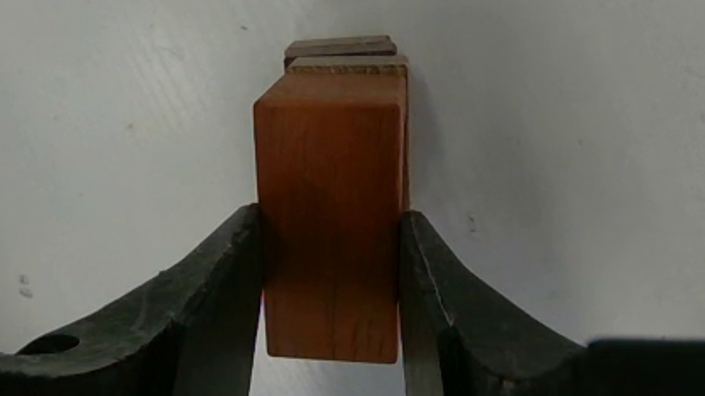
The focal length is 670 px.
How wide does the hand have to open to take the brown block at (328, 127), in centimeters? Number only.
2.8

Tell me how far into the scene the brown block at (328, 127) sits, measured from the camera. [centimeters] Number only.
13.3

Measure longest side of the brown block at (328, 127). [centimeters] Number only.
6.3

